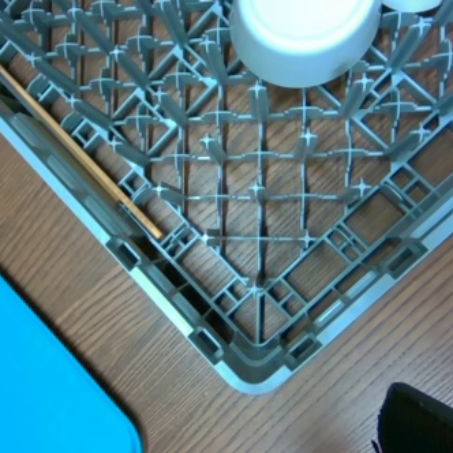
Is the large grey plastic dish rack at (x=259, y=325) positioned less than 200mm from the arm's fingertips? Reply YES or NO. NO
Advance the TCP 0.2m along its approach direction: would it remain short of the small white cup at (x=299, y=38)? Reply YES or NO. YES
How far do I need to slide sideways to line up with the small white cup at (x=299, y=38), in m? Looks like 0.093m to the right.
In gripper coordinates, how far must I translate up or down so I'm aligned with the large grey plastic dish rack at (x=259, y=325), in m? Go 0.162m down.
